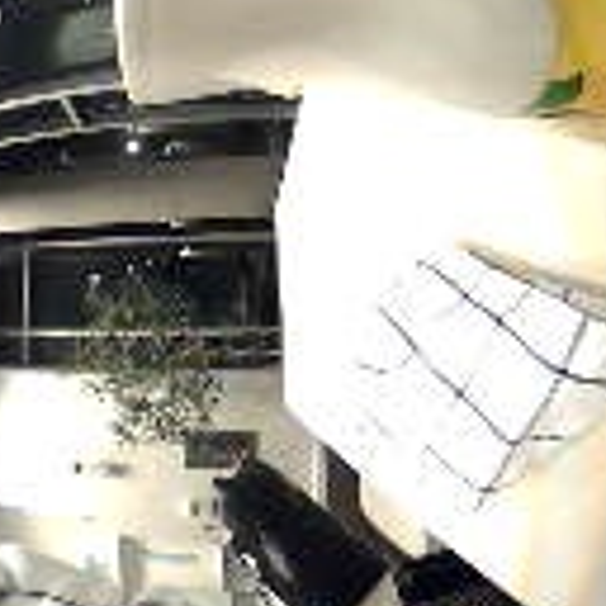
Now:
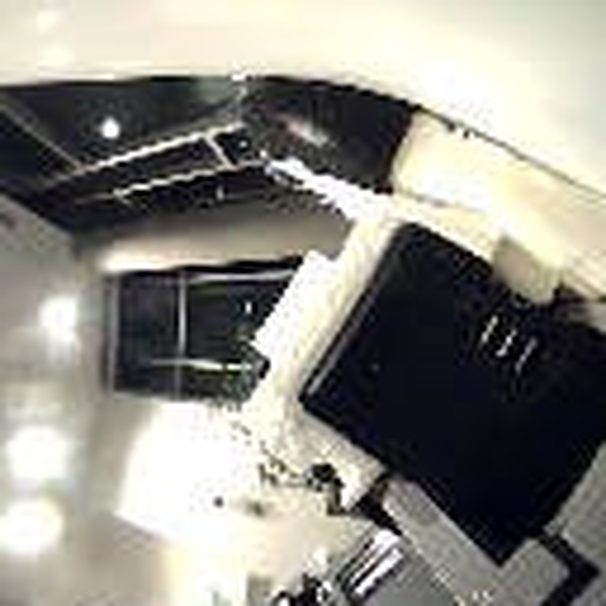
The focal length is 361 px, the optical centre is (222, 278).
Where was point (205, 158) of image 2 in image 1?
[54, 120]
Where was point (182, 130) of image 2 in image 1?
[36, 89]
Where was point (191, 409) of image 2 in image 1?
[42, 378]
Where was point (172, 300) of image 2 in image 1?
[16, 266]
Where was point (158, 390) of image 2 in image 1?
[6, 362]
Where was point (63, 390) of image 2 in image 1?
out of view
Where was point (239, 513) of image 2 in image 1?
[99, 477]
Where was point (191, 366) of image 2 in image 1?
[38, 336]
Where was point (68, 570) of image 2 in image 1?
out of view
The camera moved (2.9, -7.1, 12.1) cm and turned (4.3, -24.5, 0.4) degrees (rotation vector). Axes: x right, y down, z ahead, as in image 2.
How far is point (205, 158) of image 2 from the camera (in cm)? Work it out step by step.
Match in image 1: (54, 120)
Lens distortion: too large to triangulate
Estimated depth ≈ 299.9 cm
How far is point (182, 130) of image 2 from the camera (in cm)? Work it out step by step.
Match in image 1: (36, 89)
Lens distortion: too large to triangulate
Estimated depth ≈ 264.5 cm
